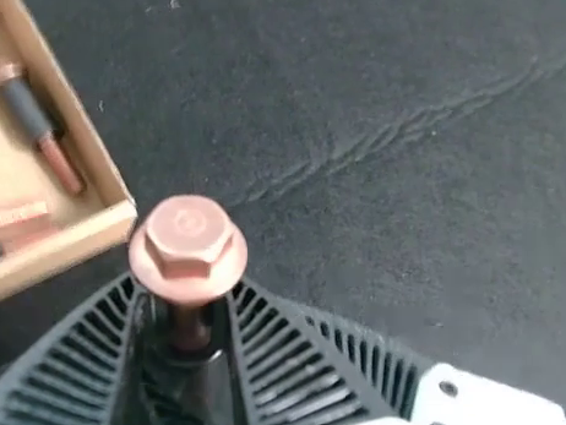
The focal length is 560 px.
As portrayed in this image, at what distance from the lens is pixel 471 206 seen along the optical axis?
1.134ft

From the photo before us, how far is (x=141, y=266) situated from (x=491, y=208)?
0.288m

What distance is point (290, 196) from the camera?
302mm

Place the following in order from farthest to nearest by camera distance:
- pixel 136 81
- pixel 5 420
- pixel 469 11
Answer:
pixel 469 11 → pixel 136 81 → pixel 5 420

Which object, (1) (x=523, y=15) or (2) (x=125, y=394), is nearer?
(2) (x=125, y=394)

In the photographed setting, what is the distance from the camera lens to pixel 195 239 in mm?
103

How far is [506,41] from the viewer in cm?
39.9

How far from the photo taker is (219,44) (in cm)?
31.1

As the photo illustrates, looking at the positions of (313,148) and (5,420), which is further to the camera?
(313,148)

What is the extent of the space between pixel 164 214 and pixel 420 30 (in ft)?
1.025

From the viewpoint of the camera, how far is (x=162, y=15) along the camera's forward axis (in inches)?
11.86

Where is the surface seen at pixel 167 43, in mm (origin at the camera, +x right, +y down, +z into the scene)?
(-63, -92, 298)

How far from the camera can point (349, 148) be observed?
1.069 feet

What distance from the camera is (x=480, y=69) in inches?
15.03

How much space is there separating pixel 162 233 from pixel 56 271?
16.3 cm

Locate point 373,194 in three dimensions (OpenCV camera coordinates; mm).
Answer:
(51, -11, 323)

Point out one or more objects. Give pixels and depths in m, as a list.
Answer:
- copper bolt (183, 239): 0.103 m

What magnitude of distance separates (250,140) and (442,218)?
0.123 metres
